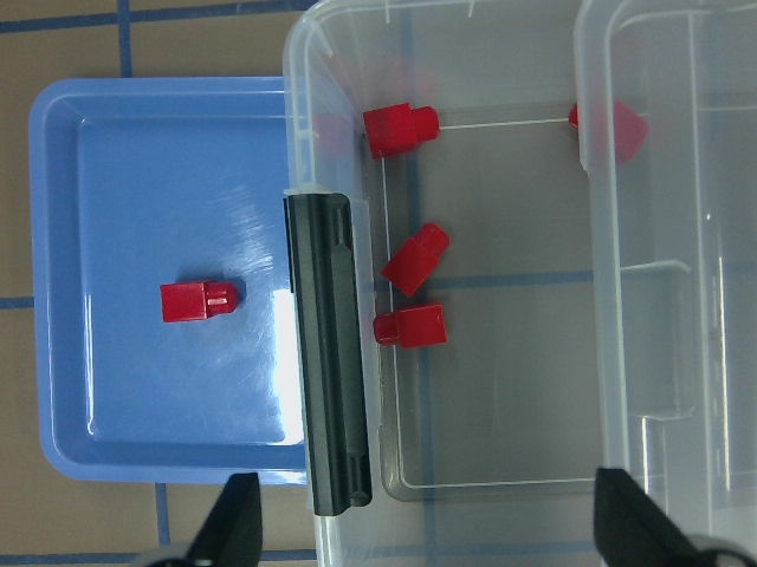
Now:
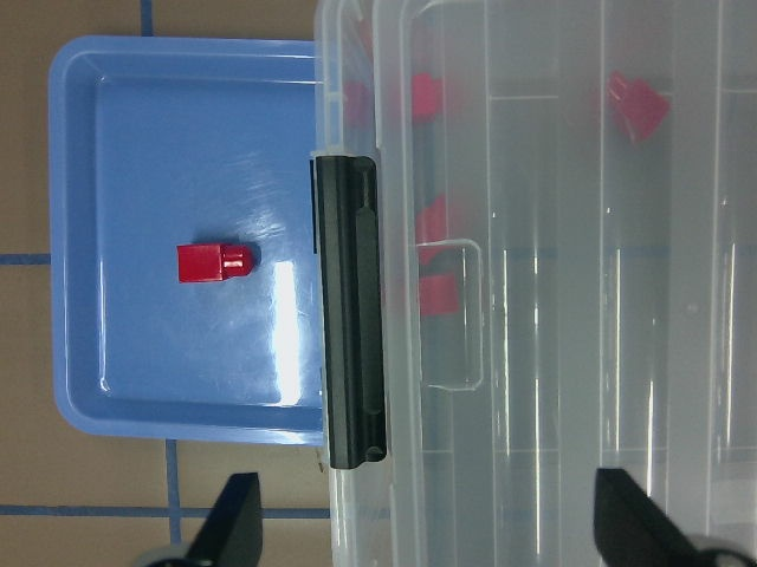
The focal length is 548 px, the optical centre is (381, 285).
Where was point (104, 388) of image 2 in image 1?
[91, 431]
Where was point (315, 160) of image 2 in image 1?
[287, 198]
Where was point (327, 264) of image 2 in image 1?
[303, 302]
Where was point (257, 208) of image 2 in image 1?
[241, 243]
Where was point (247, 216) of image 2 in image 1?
[232, 252]
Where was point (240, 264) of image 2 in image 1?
[225, 300]
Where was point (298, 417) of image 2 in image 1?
[289, 455]
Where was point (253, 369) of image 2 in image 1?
[242, 407]
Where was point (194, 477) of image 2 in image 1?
[185, 521]
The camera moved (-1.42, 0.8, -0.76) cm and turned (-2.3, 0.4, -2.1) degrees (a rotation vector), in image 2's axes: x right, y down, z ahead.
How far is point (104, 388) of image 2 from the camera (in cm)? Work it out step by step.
Match in image 1: (91, 431)
Lens distortion: small
Corrected for the turn = (91, 431) rotated by (2.3, -0.4, 2.1) degrees = (84, 397)
Shift in x = 84 − 104 = -20 px
Pixels from centre = 84 − 381 = -297 px
Depth = (focal length × move right − pixels from centre × move ahead) / shift = (548 × (-1.42) − (-297) × (-0.76)) / (-20) = (-778.16 − 225.72) / (-20) = -1003.88 / (-20) = 50.2 cm
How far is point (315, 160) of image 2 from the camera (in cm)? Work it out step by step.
Match in image 1: (287, 198)
Lens distortion: small
Corrected for the turn = (287, 198) rotated by (2.3, -0.4, 2.1) degrees = (286, 172)
Shift in x = 286 − 315 = -29 px
Pixels from centre = 286 − 381 = -95 px
Depth = (focal length × move right − pixels from centre × move ahead) / shift = (548 × (-1.42) − (-95) × (-0.76)) / (-29) = (-778.16 − 72.2) / (-29) = -850.36 / (-29) = 29.3 cm
